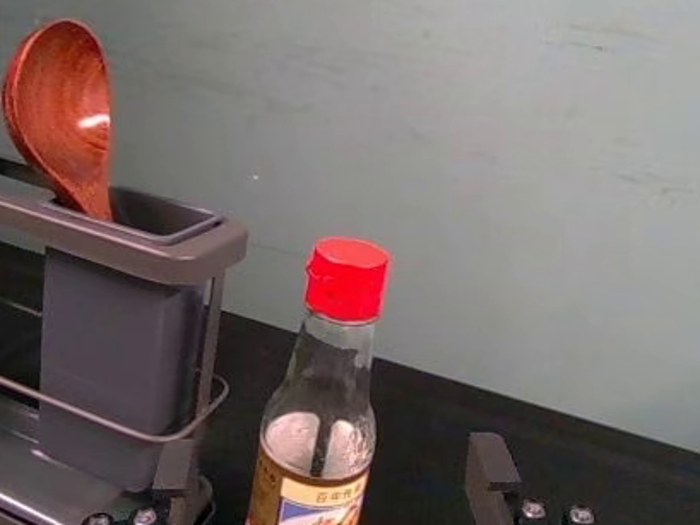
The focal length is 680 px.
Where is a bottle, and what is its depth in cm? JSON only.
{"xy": [315, 452], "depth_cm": 24.8}
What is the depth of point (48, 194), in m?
0.285
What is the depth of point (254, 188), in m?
0.884
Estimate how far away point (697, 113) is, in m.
0.692
